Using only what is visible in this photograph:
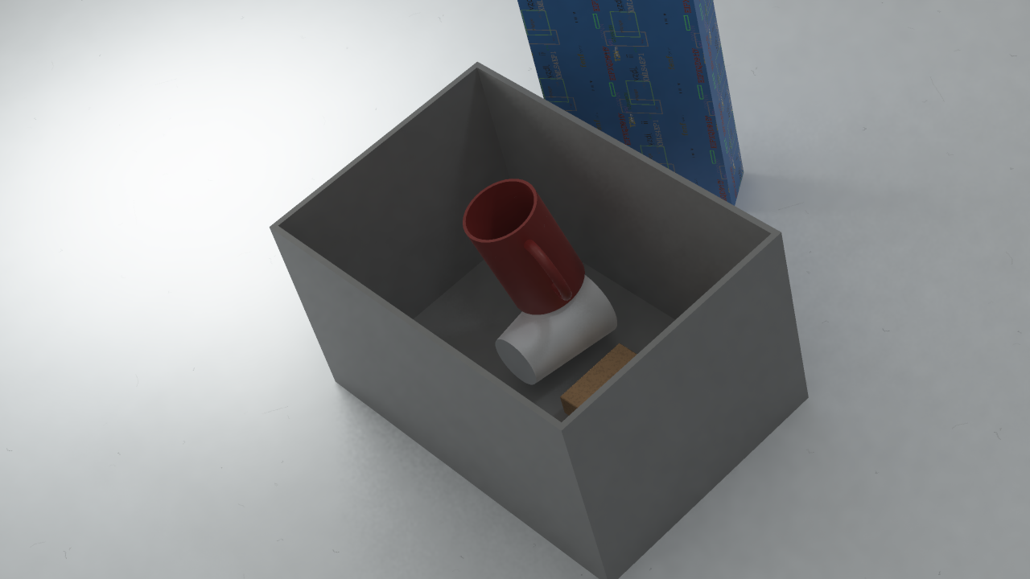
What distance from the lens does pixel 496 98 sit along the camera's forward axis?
6.327ft

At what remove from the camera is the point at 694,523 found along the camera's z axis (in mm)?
1790

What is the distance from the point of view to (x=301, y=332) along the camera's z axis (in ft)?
6.703

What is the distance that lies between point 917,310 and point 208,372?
69.3 centimetres

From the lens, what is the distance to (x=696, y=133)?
6.425 ft

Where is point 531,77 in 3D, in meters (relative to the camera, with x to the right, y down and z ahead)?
(0.018, -0.231, 2.228)

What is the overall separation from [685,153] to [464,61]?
381mm

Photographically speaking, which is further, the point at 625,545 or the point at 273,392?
the point at 273,392

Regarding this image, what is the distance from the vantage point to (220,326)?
2.072 m

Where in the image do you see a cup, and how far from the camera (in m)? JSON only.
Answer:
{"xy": [556, 334], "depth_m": 1.881}

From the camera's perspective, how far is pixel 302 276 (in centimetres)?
184.9

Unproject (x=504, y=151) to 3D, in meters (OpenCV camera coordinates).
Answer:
(-0.010, -0.134, 1.992)

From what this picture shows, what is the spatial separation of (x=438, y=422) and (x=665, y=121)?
0.374 metres

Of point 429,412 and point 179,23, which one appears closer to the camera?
point 429,412

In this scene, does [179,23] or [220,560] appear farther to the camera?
[179,23]

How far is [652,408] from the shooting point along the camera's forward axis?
1682 millimetres

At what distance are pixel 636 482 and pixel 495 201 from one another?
31.0 centimetres

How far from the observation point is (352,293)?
177.3 centimetres
